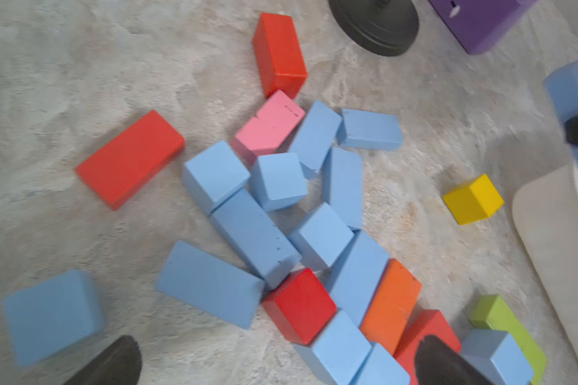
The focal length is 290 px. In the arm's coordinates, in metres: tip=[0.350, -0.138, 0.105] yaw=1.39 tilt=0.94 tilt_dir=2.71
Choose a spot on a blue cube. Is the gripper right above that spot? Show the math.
Blue cube: pixel (214, 175)
Where the gripper would land: (229, 334)
Offset right in the picture ≈ -0.020 m
Offset up in the picture ≈ 0.080 m
Picture right, in the arm's axes = (cos(yaw), sin(yaw)) = (cos(1.39), sin(1.39)) = (0.180, 0.984)
Picture up, in the arm's axes = (-sin(yaw), cos(yaw)) = (-0.984, 0.180)
Move = offset right · picture right + offset up · picture up = -0.020 · (0.180, 0.984) + 0.080 · (-0.984, 0.180) = (-0.082, -0.005) m
New position = tip + move = (0.350, -0.138) + (-0.082, -0.005) = (0.268, -0.143) m
Distance to move = √((-0.082)² + (-0.005)²) = 0.082 m
Lined up (within 0.02 m)? 0.082 ≥ 0.02, so no
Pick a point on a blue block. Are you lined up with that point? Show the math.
Blue block: pixel (53, 312)
Where the gripper would land: (229, 334)
Offset right in the picture ≈ -0.083 m
Offset up in the picture ≈ 0.009 m
Picture right, in the arm's axes = (cos(yaw), sin(yaw)) = (cos(1.39), sin(1.39)) = (0.180, 0.984)
Picture up, in the arm's axes = (-sin(yaw), cos(yaw)) = (-0.984, 0.180)
Move = offset right · picture right + offset up · picture up = -0.083 · (0.180, 0.984) + 0.009 · (-0.984, 0.180) = (-0.024, -0.080) m
New position = tip + move = (0.350, -0.138) + (-0.024, -0.080) = (0.326, -0.218) m
Distance to move = √((-0.024)² + (-0.080)²) = 0.084 m
Lined up (within 0.02 m)? 0.084 ≥ 0.02, so no
